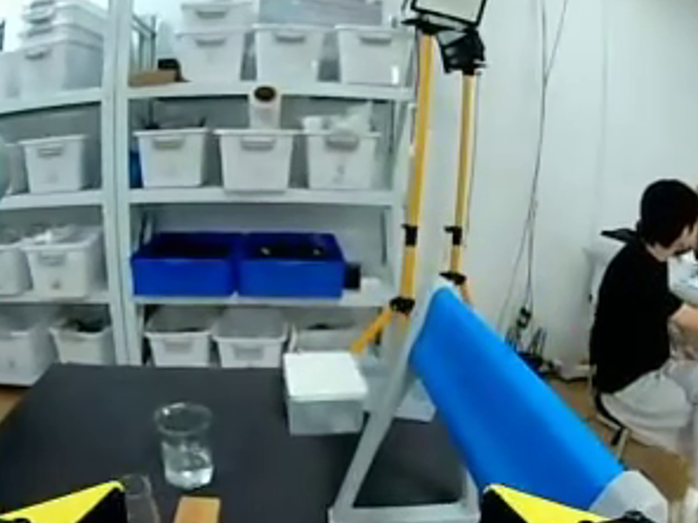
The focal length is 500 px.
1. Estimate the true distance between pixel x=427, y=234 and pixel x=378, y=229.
approximately 0.25 metres
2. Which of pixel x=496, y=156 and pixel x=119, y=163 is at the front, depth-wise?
pixel x=119, y=163
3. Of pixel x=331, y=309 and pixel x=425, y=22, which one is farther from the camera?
pixel x=331, y=309
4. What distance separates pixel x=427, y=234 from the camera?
approximately 2.50 metres
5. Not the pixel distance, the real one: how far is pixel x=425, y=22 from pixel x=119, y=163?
approximately 1.27 metres
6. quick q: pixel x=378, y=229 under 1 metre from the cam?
no
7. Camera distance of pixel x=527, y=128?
approximately 2.49 metres
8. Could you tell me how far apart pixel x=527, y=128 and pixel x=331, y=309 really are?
approximately 1.41 metres
